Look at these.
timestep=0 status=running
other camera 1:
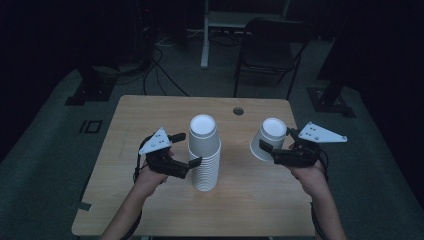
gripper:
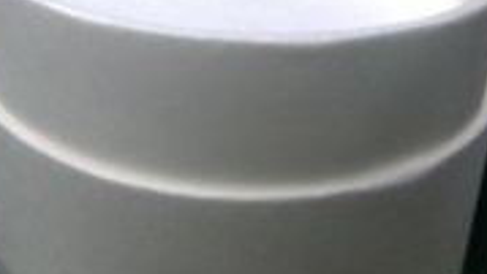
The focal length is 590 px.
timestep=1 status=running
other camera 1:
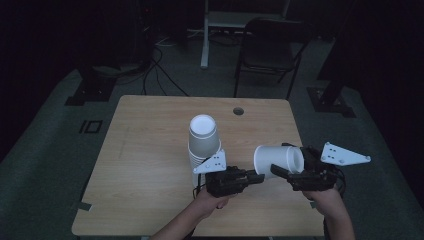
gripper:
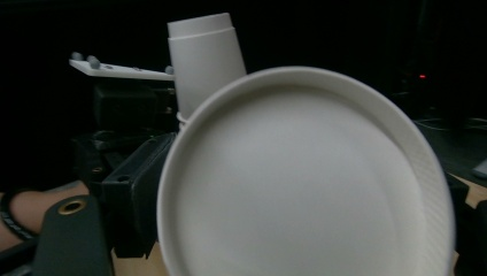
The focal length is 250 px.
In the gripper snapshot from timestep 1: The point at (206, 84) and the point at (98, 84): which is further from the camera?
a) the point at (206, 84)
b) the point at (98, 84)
a
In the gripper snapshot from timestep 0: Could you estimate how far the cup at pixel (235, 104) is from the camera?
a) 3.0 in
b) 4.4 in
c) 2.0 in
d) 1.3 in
c
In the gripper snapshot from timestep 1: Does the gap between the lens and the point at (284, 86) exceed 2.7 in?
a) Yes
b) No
a
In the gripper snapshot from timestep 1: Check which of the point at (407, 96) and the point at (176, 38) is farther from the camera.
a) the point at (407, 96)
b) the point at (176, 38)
a
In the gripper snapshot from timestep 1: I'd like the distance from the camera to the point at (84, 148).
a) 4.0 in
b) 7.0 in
b
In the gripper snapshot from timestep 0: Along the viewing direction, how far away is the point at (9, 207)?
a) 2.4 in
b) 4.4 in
a
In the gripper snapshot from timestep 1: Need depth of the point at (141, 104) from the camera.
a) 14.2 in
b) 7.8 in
b
